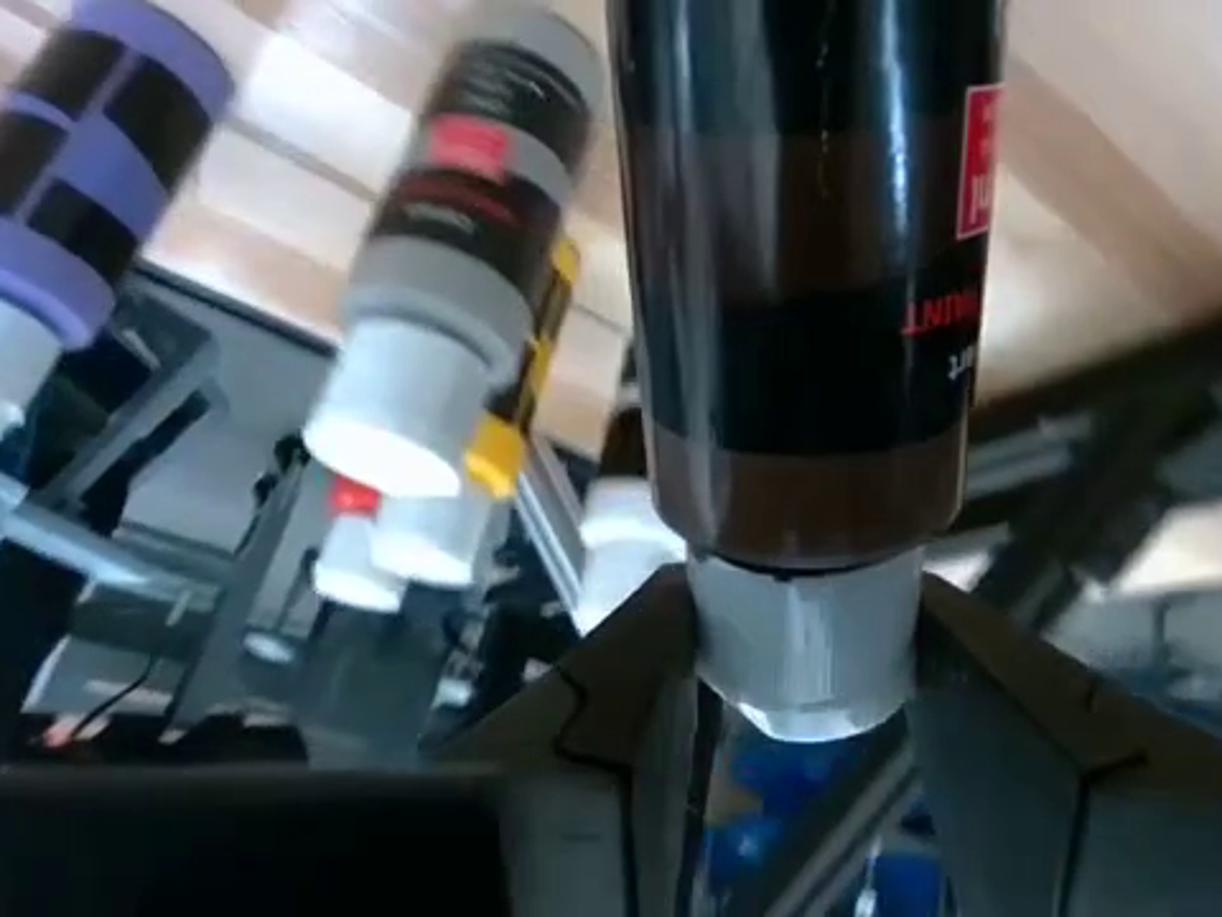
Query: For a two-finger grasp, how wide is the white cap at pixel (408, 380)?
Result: The true width of the white cap at pixel (408, 380) is 2.5 cm.
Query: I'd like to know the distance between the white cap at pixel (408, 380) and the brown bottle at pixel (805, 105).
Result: The white cap at pixel (408, 380) and the brown bottle at pixel (805, 105) are 9.7 cm apart.
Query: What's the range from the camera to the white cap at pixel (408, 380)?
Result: The depth of the white cap at pixel (408, 380) is 14.0 cm.
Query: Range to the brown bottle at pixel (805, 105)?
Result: In camera coordinates, the brown bottle at pixel (805, 105) has a depth of 6.6 cm.
